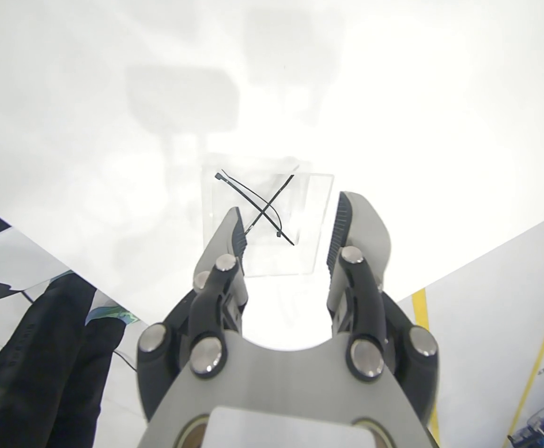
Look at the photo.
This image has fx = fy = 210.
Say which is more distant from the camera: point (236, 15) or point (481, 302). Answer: point (481, 302)
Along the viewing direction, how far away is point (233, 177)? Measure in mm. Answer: 183 mm
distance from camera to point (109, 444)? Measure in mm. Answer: 1566 mm
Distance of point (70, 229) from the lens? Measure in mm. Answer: 185 mm
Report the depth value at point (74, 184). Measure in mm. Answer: 168 mm
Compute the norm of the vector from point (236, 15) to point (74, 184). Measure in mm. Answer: 168 mm
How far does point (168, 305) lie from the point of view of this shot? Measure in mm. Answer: 239 mm
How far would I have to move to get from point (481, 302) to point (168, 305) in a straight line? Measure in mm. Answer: 2321 mm
